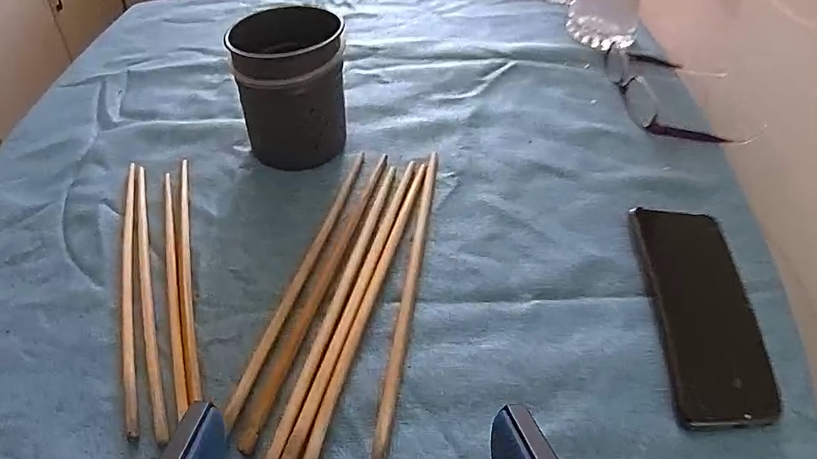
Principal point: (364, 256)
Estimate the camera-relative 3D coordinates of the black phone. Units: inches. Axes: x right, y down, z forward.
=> (8.2, 1.1, 10.6)
